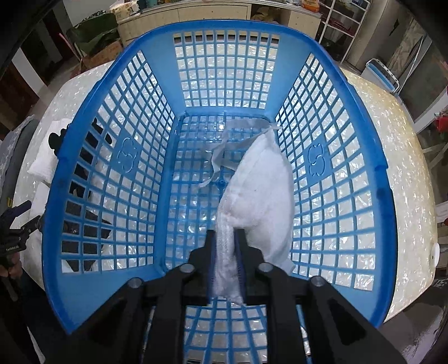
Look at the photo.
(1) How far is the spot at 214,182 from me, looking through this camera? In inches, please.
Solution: 7.2 in or so.
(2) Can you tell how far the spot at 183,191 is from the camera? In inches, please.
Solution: I'd estimate 7.1 in.
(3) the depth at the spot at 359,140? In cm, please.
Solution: Approximately 7.6 cm.
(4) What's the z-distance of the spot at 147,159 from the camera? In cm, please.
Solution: That's 15.5 cm.
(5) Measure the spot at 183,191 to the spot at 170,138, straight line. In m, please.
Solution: Estimated: 0.069 m.
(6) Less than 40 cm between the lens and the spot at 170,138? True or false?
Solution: true
